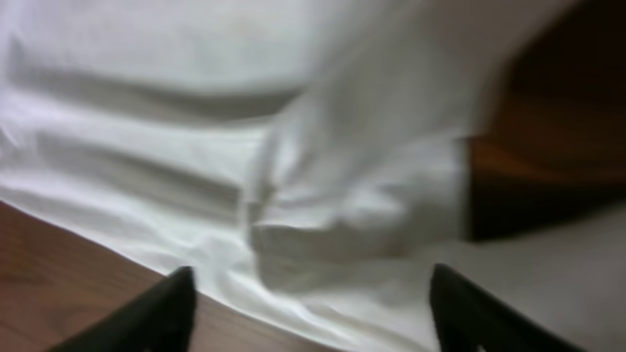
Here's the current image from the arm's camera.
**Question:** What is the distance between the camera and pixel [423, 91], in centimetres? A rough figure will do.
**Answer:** Depth: 15 centimetres.

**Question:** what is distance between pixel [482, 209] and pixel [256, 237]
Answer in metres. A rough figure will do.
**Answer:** Somewhere around 0.13 metres.

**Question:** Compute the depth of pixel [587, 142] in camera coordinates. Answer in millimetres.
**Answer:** It's about 148 millimetres away.

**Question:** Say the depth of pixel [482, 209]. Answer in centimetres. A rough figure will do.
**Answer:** I'd say 17 centimetres.

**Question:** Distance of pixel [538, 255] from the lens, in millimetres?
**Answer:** It's 173 millimetres away.

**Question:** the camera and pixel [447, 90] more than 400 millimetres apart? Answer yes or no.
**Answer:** No

